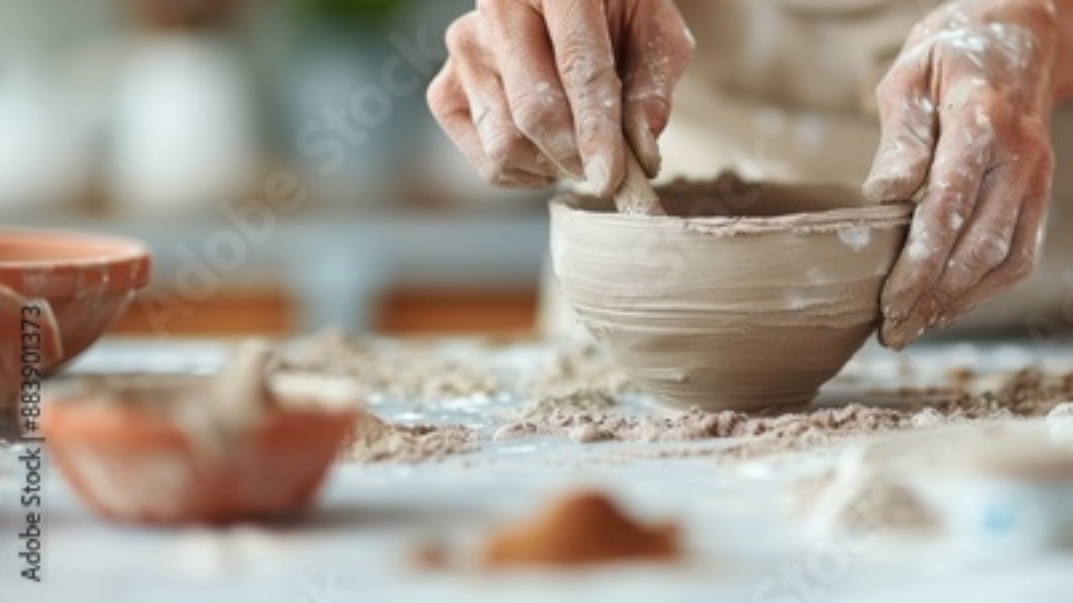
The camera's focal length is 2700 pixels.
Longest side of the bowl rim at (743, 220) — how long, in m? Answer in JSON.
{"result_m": 0.145}

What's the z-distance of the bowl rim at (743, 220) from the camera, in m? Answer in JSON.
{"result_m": 1.059}

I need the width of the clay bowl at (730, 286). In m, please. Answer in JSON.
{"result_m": 0.128}

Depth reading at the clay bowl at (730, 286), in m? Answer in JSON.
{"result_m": 1.063}

